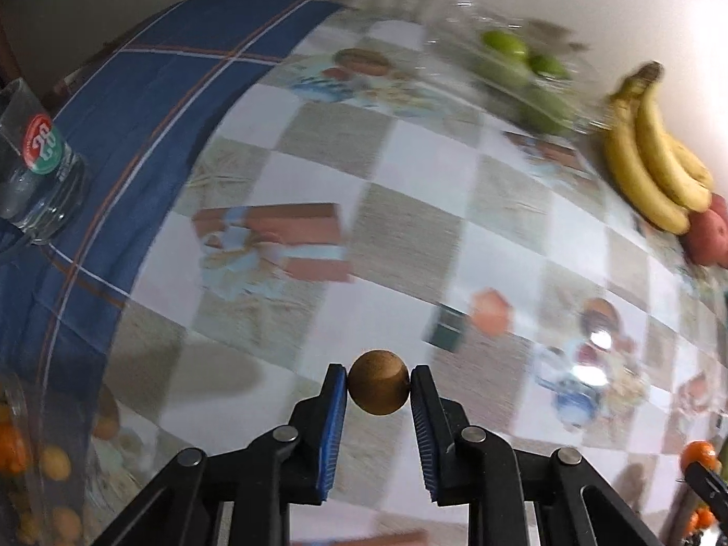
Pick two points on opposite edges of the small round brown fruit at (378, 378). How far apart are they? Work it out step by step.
Actual span: about 2.5 cm
Edge pixels: (378, 349), (378, 416)
Apparent span = 416 - 349 = 67 px
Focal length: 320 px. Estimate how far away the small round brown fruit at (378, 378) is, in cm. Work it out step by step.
Distance = focal length * actual span / apparent span = 320 * 2.5 / 67 = 11.9 cm
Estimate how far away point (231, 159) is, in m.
0.186
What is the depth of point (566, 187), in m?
0.228
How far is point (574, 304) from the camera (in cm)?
20.0
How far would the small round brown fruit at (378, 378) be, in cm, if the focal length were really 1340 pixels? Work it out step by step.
Distance = focal length * actual span / apparent span = 1340 * 2.5 / 67 = 50.0 cm
